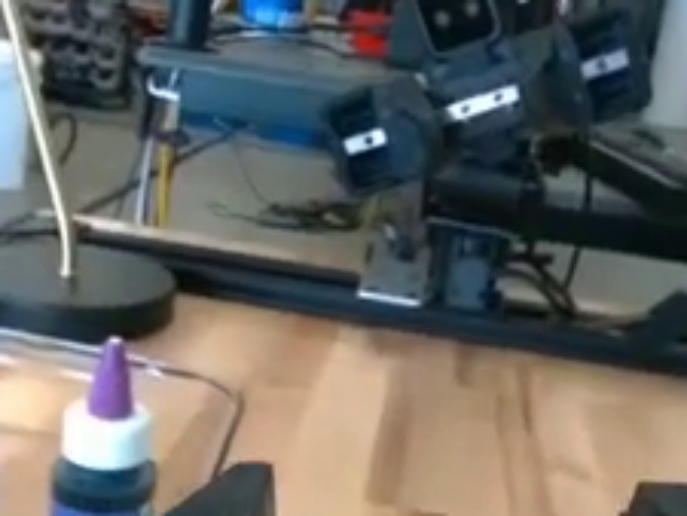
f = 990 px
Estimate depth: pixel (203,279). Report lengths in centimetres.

Approx. 80.2 cm.

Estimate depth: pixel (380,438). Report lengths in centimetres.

Approx. 58.2 cm.

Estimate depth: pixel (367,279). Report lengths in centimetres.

Approx. 79.8 cm.

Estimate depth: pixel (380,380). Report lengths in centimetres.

Approx. 67.0 cm.

